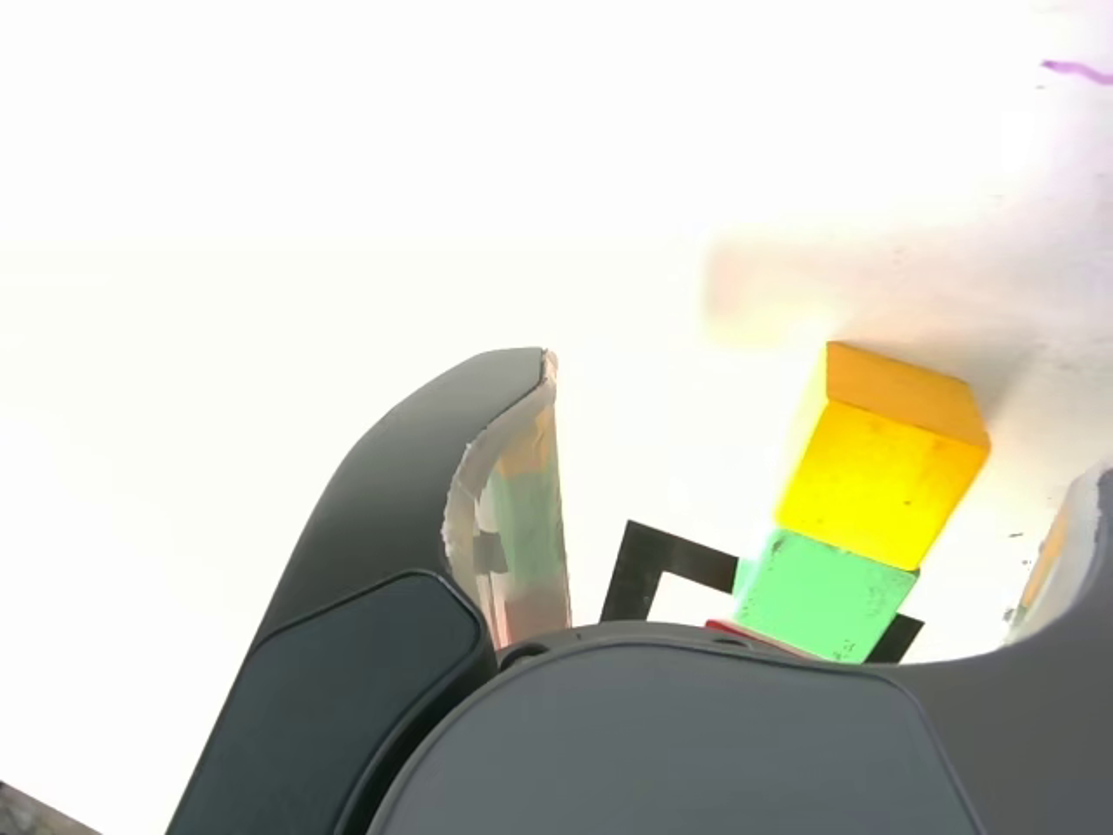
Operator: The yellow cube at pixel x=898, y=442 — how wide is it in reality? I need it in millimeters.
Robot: 38 millimeters or so.
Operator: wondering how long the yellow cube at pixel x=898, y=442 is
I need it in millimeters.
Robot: My estimate is 54 millimeters.
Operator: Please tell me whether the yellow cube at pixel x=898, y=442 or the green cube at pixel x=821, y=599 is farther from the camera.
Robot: The green cube is further away.
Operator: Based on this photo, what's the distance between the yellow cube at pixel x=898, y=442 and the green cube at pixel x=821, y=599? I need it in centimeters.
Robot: Estimated: 5.5 centimeters.
